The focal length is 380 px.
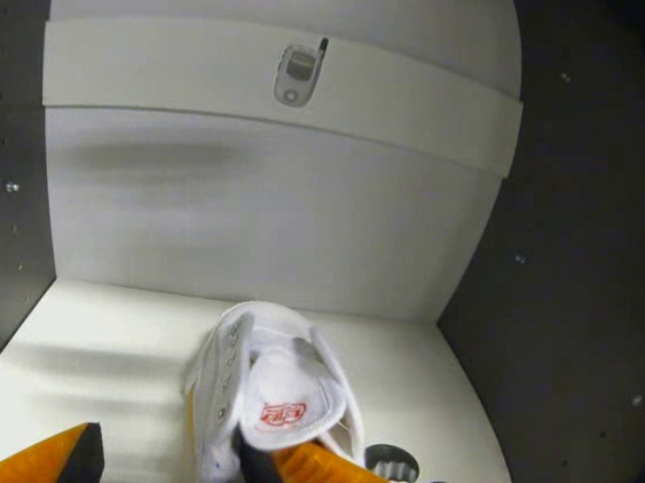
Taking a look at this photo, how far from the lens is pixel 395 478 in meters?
0.169

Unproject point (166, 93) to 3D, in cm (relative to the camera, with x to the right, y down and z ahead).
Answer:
(-8.5, -10.6, 19.8)

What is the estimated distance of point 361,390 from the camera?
22.7 centimetres

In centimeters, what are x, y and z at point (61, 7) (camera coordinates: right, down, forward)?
(-13.9, -18.1, 15.1)

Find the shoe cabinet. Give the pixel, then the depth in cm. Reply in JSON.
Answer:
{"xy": [236, 211], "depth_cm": 24.4}

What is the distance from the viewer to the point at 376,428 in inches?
7.88

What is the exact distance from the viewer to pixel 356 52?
0.213 m

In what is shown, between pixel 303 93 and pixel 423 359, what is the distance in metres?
0.229

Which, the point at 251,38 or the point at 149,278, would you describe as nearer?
the point at 251,38

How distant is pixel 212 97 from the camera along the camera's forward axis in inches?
8.13

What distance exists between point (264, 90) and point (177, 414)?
22.0 centimetres

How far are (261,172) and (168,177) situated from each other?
0.197 feet

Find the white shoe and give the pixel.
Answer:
[276,394]

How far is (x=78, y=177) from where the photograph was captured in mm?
207

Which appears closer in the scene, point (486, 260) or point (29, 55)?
point (29, 55)

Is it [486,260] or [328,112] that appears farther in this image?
[486,260]

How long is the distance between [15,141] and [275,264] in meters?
0.199

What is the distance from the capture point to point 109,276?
24.7cm

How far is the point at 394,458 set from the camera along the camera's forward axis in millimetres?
182
